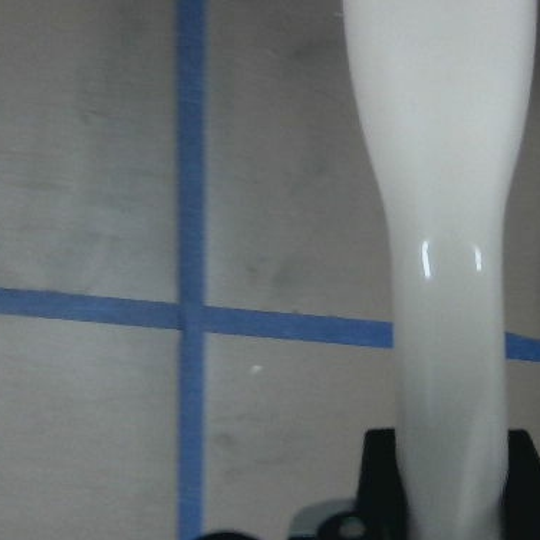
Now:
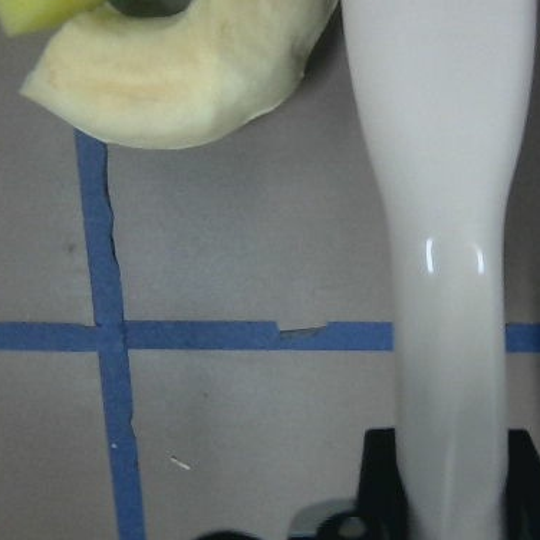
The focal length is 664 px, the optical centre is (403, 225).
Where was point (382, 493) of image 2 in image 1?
on the gripper
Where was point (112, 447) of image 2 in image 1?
out of view
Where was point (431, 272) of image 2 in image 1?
moved
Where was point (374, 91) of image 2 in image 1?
moved
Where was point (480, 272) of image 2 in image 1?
moved
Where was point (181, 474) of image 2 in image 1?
out of view
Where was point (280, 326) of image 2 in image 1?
out of view
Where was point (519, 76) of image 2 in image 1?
moved
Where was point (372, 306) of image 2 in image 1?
out of view
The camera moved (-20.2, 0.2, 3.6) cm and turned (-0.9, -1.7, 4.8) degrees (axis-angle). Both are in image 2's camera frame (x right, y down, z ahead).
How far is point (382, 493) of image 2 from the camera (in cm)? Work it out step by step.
In image 1: it moves with the camera, so can't triangulate
Depth ~ 12.7 cm
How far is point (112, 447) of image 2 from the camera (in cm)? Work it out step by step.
In image 1: out of view, so can't triangulate
Depth ~ 22.3 cm
